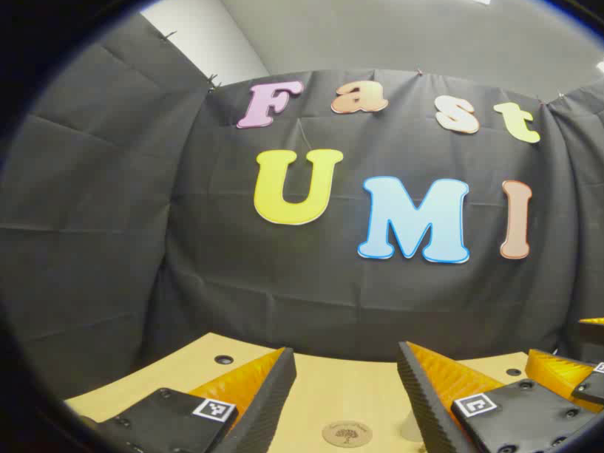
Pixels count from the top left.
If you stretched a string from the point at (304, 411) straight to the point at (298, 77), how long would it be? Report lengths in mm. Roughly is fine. Roughly 1475mm in a straight line.
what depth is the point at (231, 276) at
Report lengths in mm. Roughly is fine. Approximately 903mm.
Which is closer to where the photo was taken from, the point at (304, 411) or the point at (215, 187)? It's the point at (304, 411).
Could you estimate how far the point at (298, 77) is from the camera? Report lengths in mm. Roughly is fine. It's 1006mm away.
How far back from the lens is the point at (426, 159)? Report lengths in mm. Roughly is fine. About 793mm.
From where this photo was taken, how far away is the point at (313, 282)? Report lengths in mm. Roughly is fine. It's roughly 830mm from the lens.
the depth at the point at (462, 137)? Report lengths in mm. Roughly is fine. The depth is 741mm.
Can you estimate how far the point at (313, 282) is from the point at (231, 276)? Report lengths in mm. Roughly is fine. It comes to 332mm.
